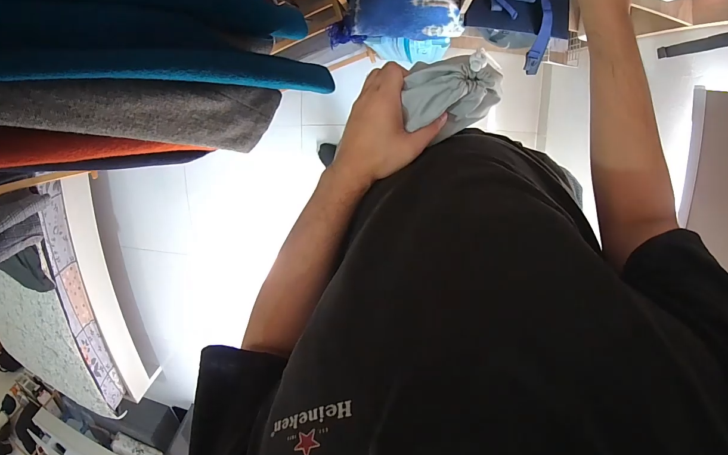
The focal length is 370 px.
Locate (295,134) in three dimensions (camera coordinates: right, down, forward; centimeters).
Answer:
(-27.3, -35.3, 138.2)

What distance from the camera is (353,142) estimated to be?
1.298 ft

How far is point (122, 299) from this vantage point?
1.694 meters

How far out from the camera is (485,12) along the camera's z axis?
64.1 cm

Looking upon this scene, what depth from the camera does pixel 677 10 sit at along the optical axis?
13.55 inches

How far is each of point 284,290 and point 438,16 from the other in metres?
0.597

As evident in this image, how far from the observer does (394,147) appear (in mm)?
382

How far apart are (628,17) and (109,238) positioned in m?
2.114

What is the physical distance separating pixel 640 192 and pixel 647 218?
0.095ft

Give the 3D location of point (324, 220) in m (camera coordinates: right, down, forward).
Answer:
(-0.042, -0.007, 0.388)

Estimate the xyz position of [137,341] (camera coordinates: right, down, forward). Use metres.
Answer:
(-1.394, 0.683, 1.824)

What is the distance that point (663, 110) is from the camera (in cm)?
49.1

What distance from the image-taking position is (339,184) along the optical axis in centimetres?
39.5

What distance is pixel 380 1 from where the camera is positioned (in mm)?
635

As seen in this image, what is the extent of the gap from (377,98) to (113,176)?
68.27 inches

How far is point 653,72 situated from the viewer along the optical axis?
1.593ft
